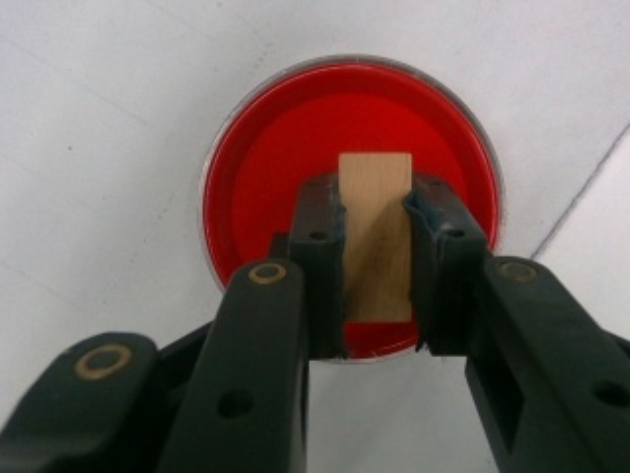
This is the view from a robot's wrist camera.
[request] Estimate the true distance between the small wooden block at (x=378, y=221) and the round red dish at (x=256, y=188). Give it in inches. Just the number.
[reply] 1.5
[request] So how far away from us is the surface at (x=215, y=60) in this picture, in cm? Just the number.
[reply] 12.3
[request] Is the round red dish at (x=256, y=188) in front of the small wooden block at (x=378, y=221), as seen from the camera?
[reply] No.
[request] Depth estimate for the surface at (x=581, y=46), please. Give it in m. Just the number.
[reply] 0.110
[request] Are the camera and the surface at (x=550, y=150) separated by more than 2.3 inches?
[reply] Yes.
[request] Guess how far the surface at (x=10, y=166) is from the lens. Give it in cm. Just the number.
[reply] 13.4
